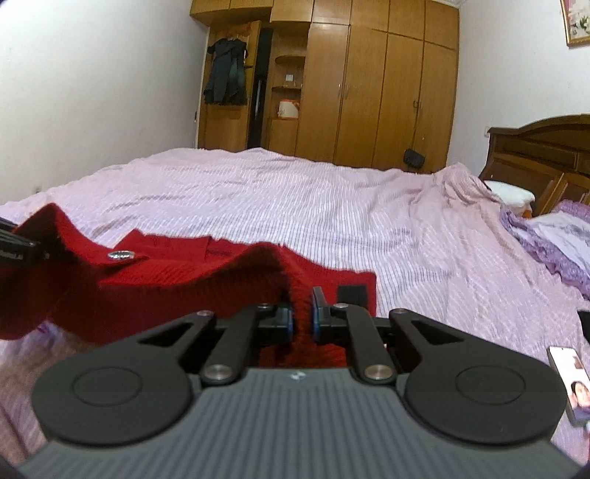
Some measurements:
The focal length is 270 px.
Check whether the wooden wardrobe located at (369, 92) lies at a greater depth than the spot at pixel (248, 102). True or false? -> False.
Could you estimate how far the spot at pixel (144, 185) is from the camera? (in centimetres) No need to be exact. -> 75
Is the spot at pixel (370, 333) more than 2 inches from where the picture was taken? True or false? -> True.
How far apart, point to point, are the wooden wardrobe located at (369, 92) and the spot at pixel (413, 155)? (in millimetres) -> 756
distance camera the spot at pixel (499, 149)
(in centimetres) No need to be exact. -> 142
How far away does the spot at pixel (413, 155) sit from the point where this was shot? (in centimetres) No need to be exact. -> 248
